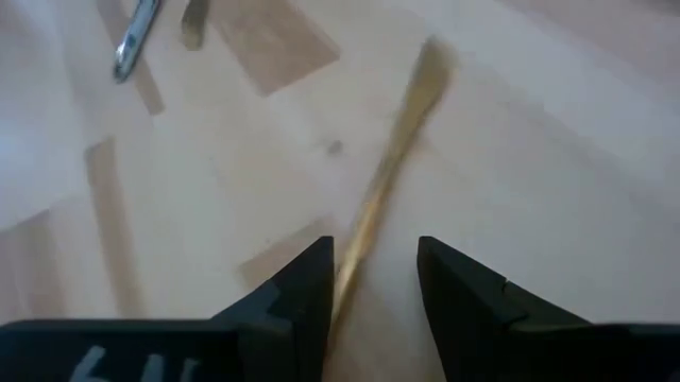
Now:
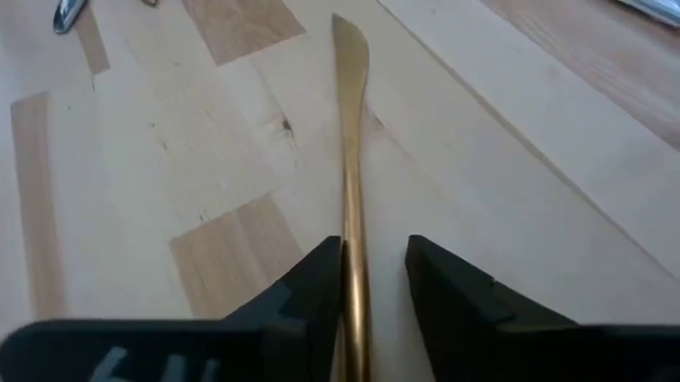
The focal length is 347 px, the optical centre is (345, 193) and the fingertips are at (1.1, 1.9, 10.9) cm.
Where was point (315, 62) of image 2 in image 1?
[354, 86]
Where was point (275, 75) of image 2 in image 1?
[319, 102]
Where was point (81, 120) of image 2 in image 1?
[145, 160]
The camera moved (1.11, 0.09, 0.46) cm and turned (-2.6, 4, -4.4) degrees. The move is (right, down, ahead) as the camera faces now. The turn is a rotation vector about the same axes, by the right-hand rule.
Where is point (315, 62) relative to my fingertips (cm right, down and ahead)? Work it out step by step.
Match in image 1: (354, 86)
Lens distortion: small
With the camera's turn undone = (354, 86) rotated by (2.6, -4, 4.4) degrees = (339, 69)
Parallax in x = 339 - 315 = 24 px
Pixels from centre = 339 - 345 = -6 px
Depth = (focal length · move right - pixels from centre · move ahead) / parallax = (347 · 1.11 - (-6) · 0.46) / 24 = (385.17 - (-2.76)) / 24 = 387.93 / 24 = 16.2 cm
Right of the camera = (x - centre x) · depth / focal length = (315 - 345) · 16.2 / 347 = -1.4 cm
Down from the camera = (y - centre y) · depth / focal length = (62 - 193) · 16.2 / 347 = -6.1 cm
Offset = (right, down, depth) - fingertips = (-1.4, -6.1, 16.2) - (1.1, 1.9, 10.9) = (-2.5, -8.0, 5.3) cm
Between the fingers? no
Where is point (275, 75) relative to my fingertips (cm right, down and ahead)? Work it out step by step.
Match in image 1: (319, 102)
Lens distortion: small
With the camera's turn undone = (319, 102) rotated by (2.6, -4, 4.4) degrees = (302, 82)
Parallax in x = 302 - 275 = 27 px
Pixels from centre = 302 - 345 = -43 px
Depth = (focal length · move right - pixels from centre · move ahead) / parallax = (347 · 1.11 - (-43) · 0.46) / 27 = (385.17 - (-19.78)) / 27 = 404.95 / 27 = 15.0 cm
Right of the camera = (x - centre x) · depth / focal length = (275 - 345) · 15.0 / 347 = -3.0 cm
Down from the camera = (y - centre y) · depth / focal length = (75 - 193) · 15.0 / 347 = -5.1 cm
Offset = (right, down, depth) - fingertips = (-3.0, -5.1, 15.0) - (1.1, 1.9, 10.9) = (-4.1, -7.0, 4.1) cm
Between the fingers? no
